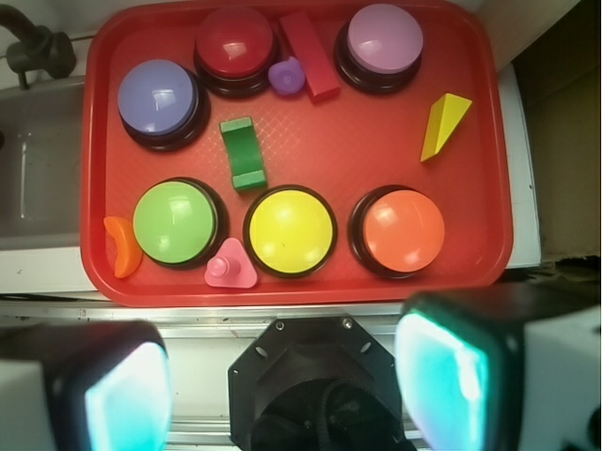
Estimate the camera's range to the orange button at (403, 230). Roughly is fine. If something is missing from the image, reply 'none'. 27 cm
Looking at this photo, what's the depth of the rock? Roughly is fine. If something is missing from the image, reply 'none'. none
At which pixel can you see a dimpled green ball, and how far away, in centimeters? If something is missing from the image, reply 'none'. none
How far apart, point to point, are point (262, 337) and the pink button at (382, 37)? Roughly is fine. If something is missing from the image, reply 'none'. 30 cm
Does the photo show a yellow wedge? yes
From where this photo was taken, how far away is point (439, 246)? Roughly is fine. 27 cm
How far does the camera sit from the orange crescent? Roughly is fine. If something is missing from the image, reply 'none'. 29 cm
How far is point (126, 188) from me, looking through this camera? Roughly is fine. 31 cm
